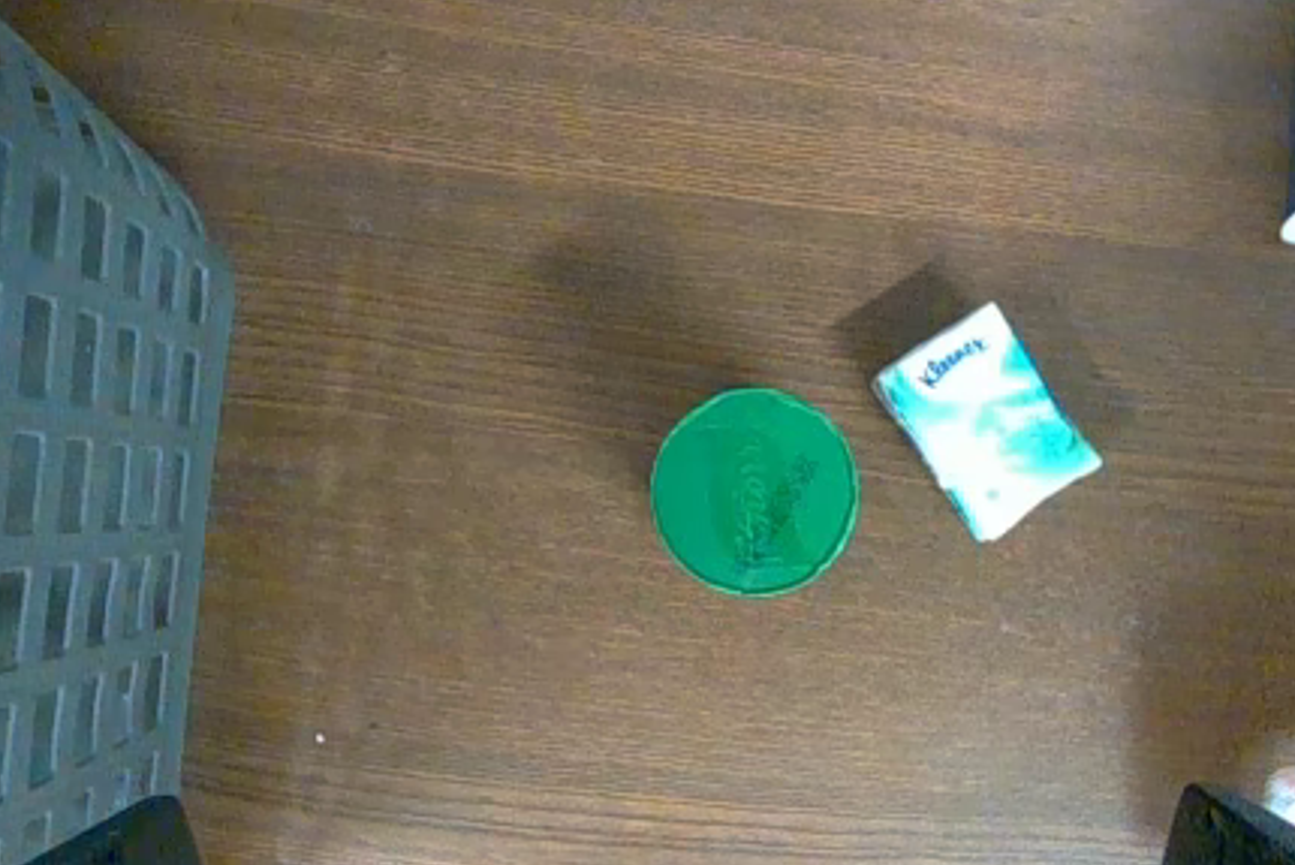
(1) Looking at the picture, what's the actual width of the green-lidded jar?
Solution: 65 mm
(2) Can you tell how far the green-lidded jar is from the camera?
Solution: 311 mm
